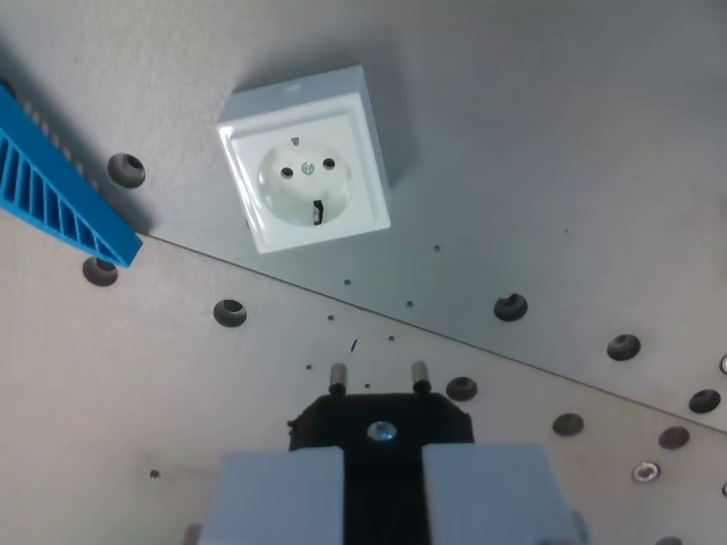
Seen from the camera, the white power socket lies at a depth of 299 mm.
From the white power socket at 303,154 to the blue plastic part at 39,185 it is 123 mm.
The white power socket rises 51 mm from the table.
